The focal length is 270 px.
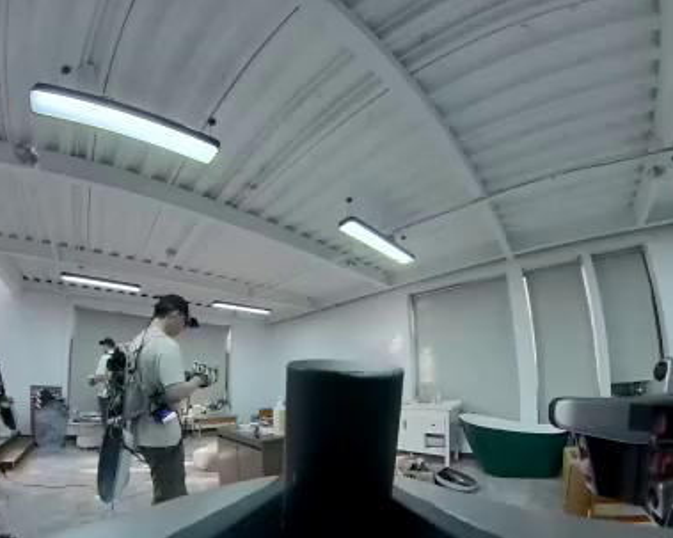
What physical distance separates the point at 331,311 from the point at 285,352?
5.300 ft

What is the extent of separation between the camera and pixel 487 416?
3050 mm

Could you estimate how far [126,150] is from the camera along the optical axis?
1861mm

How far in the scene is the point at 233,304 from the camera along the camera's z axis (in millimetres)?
4703

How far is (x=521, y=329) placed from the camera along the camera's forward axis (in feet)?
10.395

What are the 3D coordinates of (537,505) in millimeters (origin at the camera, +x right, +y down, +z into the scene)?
(1797, 1884, 1412)

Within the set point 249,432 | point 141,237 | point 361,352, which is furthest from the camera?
point 361,352

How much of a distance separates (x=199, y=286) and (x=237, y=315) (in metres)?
1.686

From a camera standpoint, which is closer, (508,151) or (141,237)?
(508,151)

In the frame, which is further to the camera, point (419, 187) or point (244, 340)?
point (244, 340)

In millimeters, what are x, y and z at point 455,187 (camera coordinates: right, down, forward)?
(1151, -835, 2591)

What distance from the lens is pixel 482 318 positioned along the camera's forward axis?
142.34 inches

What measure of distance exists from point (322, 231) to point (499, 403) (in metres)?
3.278

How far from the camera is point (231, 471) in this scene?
172.1cm

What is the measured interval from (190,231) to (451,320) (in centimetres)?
383.3

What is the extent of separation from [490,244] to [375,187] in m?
2.006

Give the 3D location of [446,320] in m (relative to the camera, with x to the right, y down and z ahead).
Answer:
(1.718, 0.747, 3.975)

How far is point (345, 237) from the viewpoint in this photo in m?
3.458

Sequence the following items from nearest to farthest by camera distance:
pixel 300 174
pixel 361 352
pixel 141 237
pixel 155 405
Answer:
pixel 155 405, pixel 300 174, pixel 141 237, pixel 361 352

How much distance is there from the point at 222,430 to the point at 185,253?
256.7cm

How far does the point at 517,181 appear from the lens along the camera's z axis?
2397 mm

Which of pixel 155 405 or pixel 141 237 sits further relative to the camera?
pixel 141 237

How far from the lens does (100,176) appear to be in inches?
72.40
